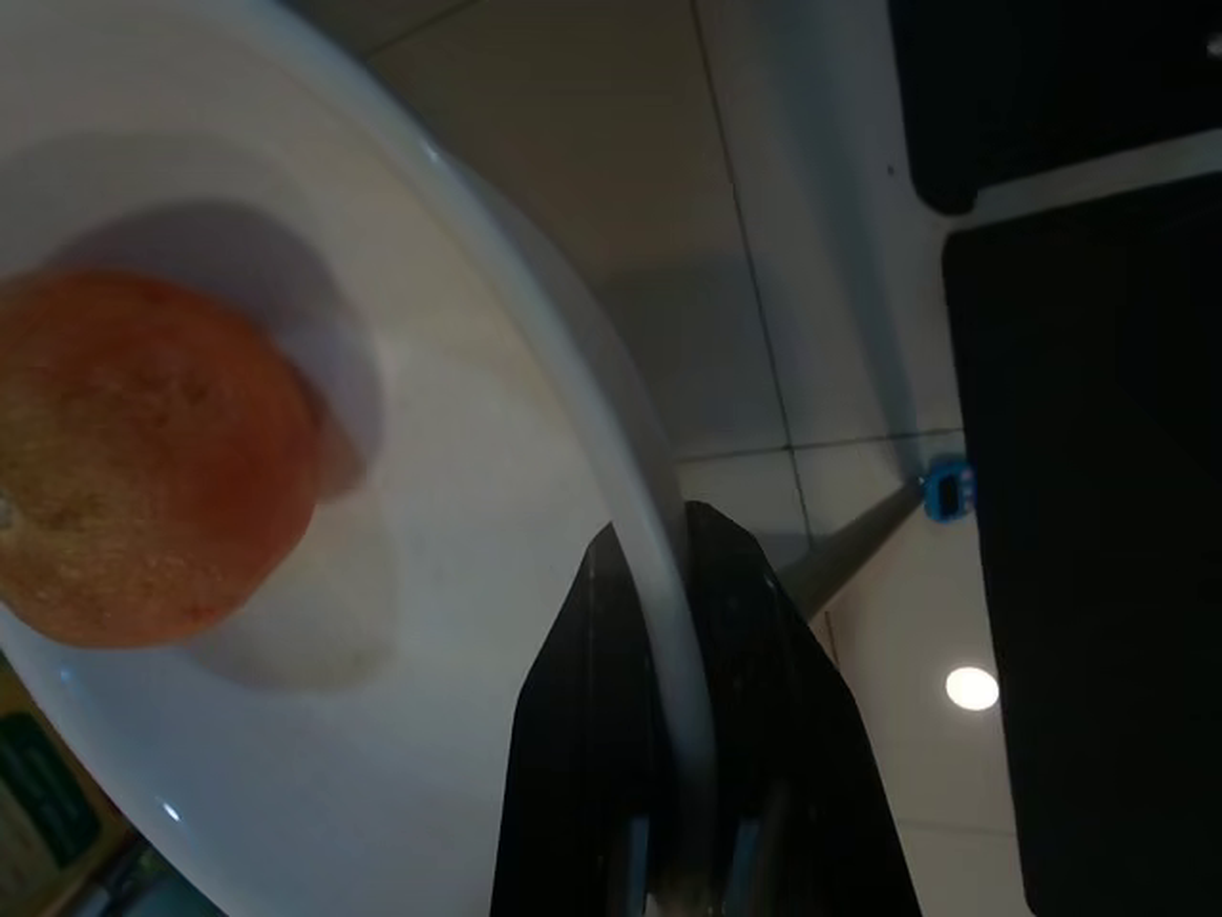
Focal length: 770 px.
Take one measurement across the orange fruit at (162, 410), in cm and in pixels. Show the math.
True size ~ 6.2 cm
Endpoints: (162, 281), (162, 642)
Size in pixels = 642 - 281 = 361 px
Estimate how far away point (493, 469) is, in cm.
12.7
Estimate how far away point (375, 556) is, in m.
0.149
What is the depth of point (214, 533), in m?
0.124
